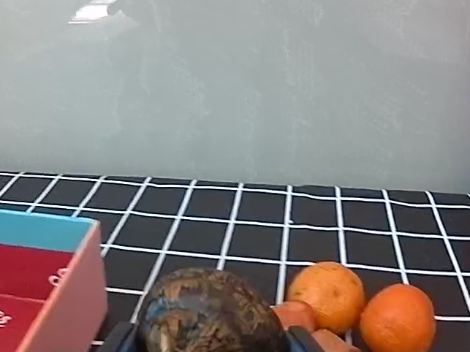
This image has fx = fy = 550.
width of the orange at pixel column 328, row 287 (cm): 4
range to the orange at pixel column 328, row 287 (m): 0.26
